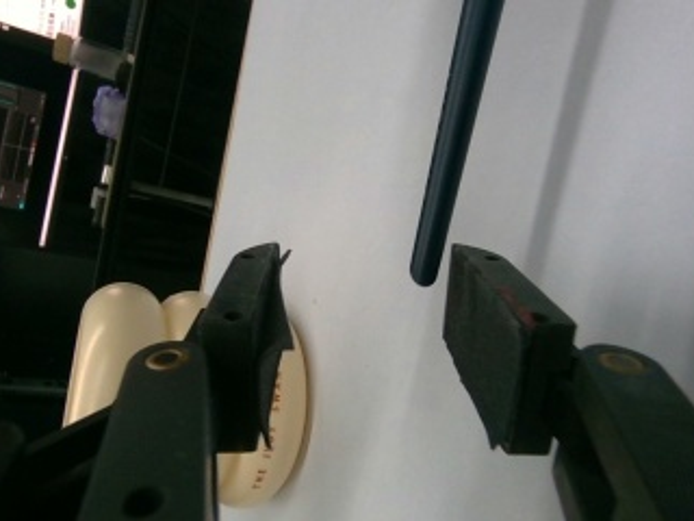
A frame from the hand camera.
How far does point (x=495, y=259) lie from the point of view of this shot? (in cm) Depth: 9.6 centimeters.
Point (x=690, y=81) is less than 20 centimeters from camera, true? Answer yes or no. yes
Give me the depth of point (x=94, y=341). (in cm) About 17.8 centimeters.
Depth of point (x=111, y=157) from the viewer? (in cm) That's 125.4 centimeters.
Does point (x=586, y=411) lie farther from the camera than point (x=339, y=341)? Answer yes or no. no
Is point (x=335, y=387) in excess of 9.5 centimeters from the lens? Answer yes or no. yes
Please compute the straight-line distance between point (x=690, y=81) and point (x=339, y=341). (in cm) Around 14.6 centimeters.
